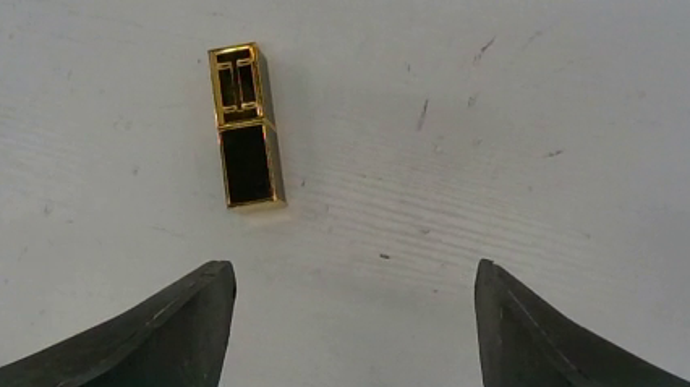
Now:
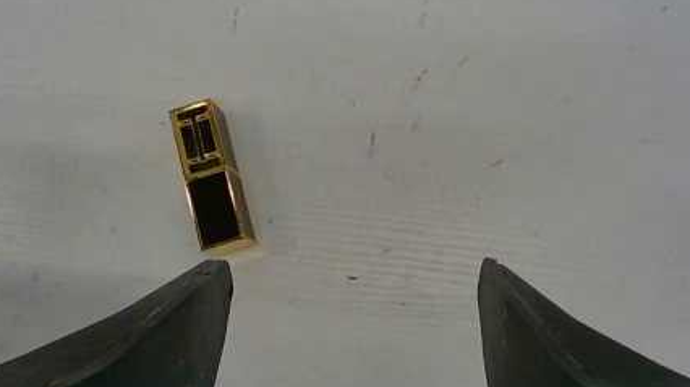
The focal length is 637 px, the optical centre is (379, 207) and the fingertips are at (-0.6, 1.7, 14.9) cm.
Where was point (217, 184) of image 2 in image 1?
[253, 138]
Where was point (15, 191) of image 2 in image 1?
[33, 116]
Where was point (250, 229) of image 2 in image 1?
[281, 190]
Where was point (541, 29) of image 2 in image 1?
[625, 12]
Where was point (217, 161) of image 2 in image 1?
[255, 112]
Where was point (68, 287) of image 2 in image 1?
[81, 226]
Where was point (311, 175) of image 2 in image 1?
[354, 140]
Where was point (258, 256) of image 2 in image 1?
[286, 220]
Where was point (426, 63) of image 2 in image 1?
[493, 33]
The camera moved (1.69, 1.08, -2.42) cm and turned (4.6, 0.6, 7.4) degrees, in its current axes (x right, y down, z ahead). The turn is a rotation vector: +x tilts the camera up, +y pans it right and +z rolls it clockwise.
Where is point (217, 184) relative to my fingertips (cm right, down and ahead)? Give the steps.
In image 1: (253, 138)
Lens distortion: small
Without the rotation = (253, 138) rotated by (-4.6, -0.6, -7.4) degrees = (242, 206)
Shift in x = 242 - 217 = 25 px
Pixels from centre = 242 - 379 = -137 px
Depth = (focal length · move right - pixels from centre · move ahead) / shift = (637 · 1.69 - (-137) · (-2.42)) / 25 = (1076.53 - 331.54) / 25 = 744.99 / 25 = 29.8 cm
Right of the camera = (x - centre x) · depth / focal length = (217 - 379) · 29.8 / 637 = -7.6 cm
Down from the camera = (y - centre y) · depth / focal length = (184 - 207) · 29.8 / 637 = -1.1 cm
Offset = (right, down, depth) - fingertips = (-7.6, -1.1, 29.8) - (-0.6, 1.7, 14.9) = (-7.0, -2.8, 14.9) cm
Between the fingers? no
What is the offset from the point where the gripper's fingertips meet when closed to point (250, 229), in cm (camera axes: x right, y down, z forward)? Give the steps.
In image 1: (281, 190)
Lens distortion: small
Without the rotation = (281, 190) rotated by (-4.6, -0.6, -7.4) degrees = (276, 254)
Shift in x = 276 - 250 = 26 px
Pixels from centre = 276 - 379 = -103 px
Depth = (focal length · move right - pixels from centre · move ahead) / shift = (637 · 1.69 - (-103) · (-2.42)) / 26 = (1076.53 - 249.26) / 26 = 827.27 / 26 = 31.8 cm
Right of the camera = (x - centre x) · depth / focal length = (250 - 379) · 31.8 / 637 = -6.4 cm
Down from the camera = (y - centre y) · depth / focal length = (229 - 207) · 31.8 / 637 = 1.1 cm
Offset = (right, down, depth) - fingertips = (-6.4, 1.1, 31.8) - (-0.6, 1.7, 14.9) = (-5.8, -0.6, 16.9) cm
Between the fingers? no
